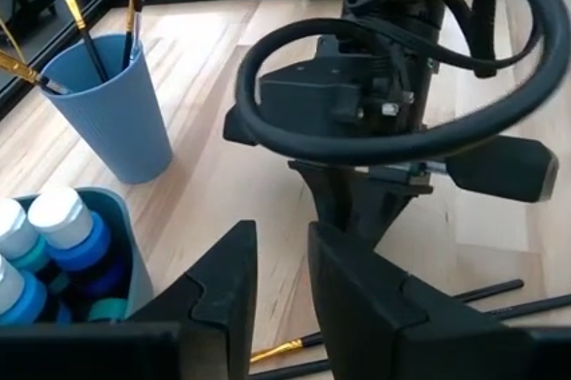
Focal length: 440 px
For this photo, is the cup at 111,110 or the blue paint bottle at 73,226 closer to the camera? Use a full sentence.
Between the cup at 111,110 and the blue paint bottle at 73,226, the lens is nearest to the blue paint bottle.
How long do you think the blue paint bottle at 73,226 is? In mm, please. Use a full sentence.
The span of the blue paint bottle at 73,226 along its longest direction is 71 millimeters.
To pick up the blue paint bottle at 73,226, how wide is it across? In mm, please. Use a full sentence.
For the blue paint bottle at 73,226, the width is 32 millimeters.
